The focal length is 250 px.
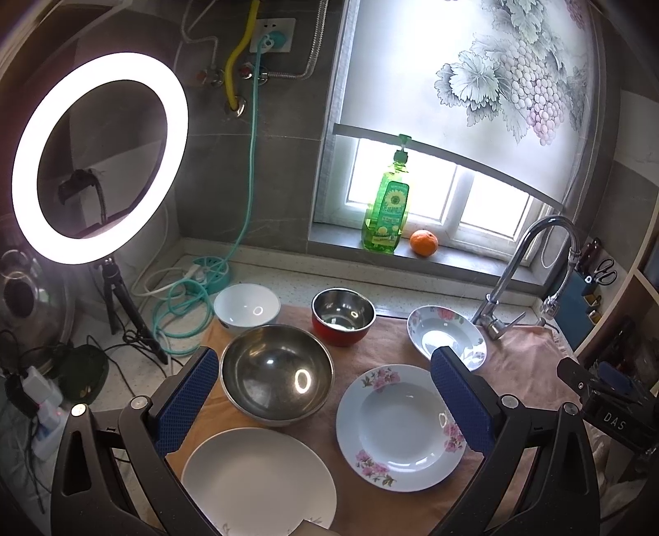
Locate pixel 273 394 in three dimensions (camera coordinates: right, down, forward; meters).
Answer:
(-0.067, 0.155, 0.299)

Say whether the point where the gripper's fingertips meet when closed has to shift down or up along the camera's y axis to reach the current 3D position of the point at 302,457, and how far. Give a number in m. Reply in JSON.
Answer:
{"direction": "down", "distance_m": 0.185}

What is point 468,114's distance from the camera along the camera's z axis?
444 mm

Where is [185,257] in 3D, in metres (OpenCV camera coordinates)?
(-0.376, -0.045, 0.612)

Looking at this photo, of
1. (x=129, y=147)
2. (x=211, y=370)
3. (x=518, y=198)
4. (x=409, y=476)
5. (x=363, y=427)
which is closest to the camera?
(x=211, y=370)

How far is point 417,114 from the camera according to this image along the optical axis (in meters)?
0.464

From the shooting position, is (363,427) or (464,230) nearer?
(363,427)

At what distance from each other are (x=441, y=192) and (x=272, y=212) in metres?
0.470

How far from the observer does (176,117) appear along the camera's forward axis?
0.245 m

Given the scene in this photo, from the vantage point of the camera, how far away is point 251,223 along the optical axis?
0.583 m

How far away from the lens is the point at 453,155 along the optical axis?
0.507 meters

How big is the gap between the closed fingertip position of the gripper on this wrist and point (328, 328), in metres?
0.257

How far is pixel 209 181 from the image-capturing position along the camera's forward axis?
0.524m

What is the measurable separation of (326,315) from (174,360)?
28.9cm

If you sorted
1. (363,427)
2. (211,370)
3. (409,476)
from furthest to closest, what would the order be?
(363,427)
(409,476)
(211,370)

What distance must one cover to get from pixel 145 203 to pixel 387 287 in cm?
56.4

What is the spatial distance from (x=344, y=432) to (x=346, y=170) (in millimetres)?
578

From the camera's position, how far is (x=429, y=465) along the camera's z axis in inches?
9.80

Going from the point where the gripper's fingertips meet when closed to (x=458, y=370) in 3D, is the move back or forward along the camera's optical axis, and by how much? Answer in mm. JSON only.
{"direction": "back", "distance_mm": 48}

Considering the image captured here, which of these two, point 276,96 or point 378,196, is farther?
point 378,196

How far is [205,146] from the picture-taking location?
18.68 inches

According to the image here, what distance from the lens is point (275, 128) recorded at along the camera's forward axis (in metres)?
0.452

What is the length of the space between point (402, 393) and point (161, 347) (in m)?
0.411

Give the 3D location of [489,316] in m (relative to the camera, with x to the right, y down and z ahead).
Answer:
(0.377, 0.096, 0.488)

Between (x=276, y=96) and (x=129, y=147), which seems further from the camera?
(x=276, y=96)

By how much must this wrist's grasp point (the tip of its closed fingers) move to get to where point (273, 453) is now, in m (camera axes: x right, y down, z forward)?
(-0.063, 0.186, 0.122)

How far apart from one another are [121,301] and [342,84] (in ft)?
1.949
